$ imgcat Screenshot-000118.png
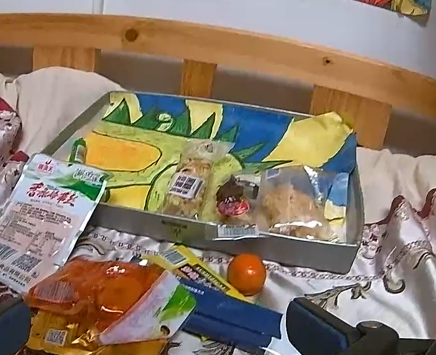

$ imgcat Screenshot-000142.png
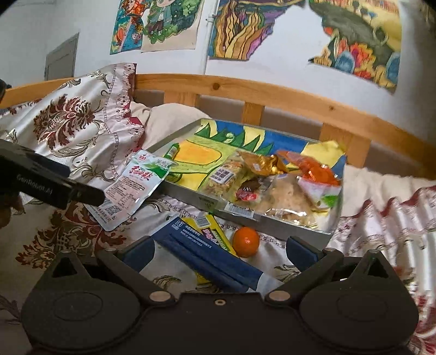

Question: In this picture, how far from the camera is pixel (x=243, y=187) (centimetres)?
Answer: 28.3

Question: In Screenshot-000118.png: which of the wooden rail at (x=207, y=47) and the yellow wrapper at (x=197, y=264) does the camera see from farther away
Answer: wooden rail

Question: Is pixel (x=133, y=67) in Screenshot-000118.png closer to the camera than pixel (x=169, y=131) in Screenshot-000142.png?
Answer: no

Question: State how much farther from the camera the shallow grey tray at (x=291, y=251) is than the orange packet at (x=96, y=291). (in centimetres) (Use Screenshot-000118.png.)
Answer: 8.9

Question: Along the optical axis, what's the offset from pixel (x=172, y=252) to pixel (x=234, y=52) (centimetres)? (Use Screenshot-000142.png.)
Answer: 25.6

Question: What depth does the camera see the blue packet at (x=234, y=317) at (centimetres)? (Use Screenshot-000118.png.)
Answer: 26.5

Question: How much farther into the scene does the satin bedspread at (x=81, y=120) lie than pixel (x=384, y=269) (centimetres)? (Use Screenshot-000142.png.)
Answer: 33.5

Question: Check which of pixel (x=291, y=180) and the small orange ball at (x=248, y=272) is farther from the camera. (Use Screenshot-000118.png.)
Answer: pixel (x=291, y=180)

